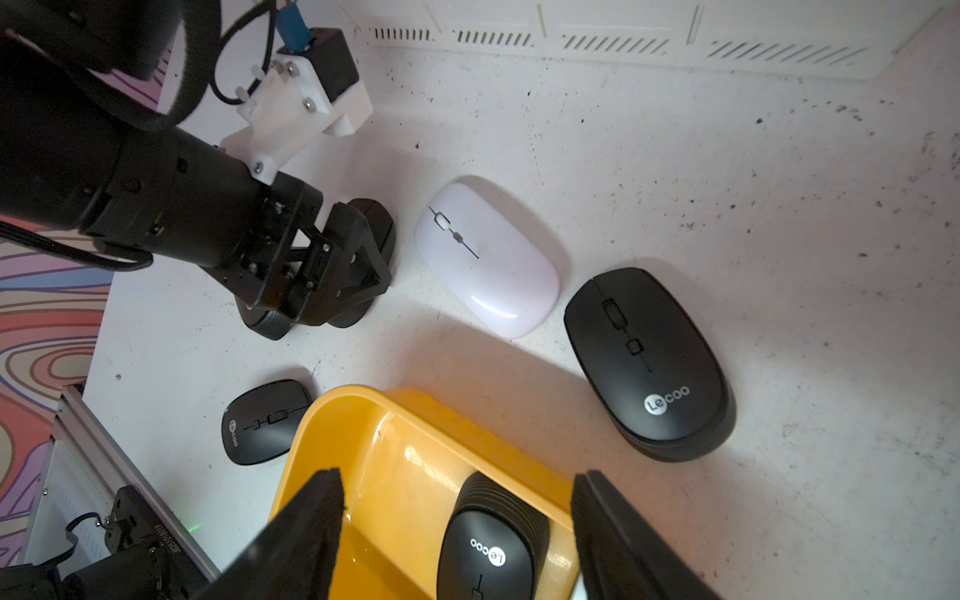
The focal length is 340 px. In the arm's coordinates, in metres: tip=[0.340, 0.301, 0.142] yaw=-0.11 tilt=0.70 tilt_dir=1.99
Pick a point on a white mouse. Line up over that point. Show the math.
White mouse: at (478, 253)
Where the gripper would land: (546, 410)
Offset right in the picture ≈ -0.039 m
Offset up in the picture ≈ 0.094 m
Picture right, in the arm's axes = (cos(yaw), sin(yaw)) = (cos(-0.11), sin(-0.11)) = (0.994, -0.110)
Picture up, in the arm's axes = (-sin(yaw), cos(yaw)) = (0.110, 0.994)
Move = offset right × picture right + offset up × picture up = -0.039 × (0.994, -0.110) + 0.094 × (0.110, 0.994) = (-0.028, 0.098) m
New position = tip + move = (0.340, 0.301) + (-0.028, 0.098) = (0.312, 0.399) m
Distance to move = √((-0.028)² + 0.098²) = 0.102 m
Lined up before moving (within 0.02 m)? 0.102 ≥ 0.02, so no
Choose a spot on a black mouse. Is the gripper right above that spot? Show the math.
Black mouse: at (648, 361)
Where the gripper would land: (546, 410)
Offset right in the picture ≈ 0.057 m
Offset up in the picture ≈ 0.031 m
Picture right, in the arm's axes = (cos(yaw), sin(yaw)) = (cos(-0.11), sin(-0.11)) = (0.994, -0.110)
Picture up, in the arm's axes = (-sin(yaw), cos(yaw)) = (0.110, 0.994)
Move = offset right × picture right + offset up × picture up = 0.057 × (0.994, -0.110) + 0.031 × (0.110, 0.994) = (0.060, 0.025) m
New position = tip + move = (0.340, 0.301) + (0.060, 0.025) = (0.400, 0.326) m
Distance to move = √(0.060² + 0.025²) = 0.065 m
Lined up (within 0.02 m)? 0.065 ≥ 0.02, so no
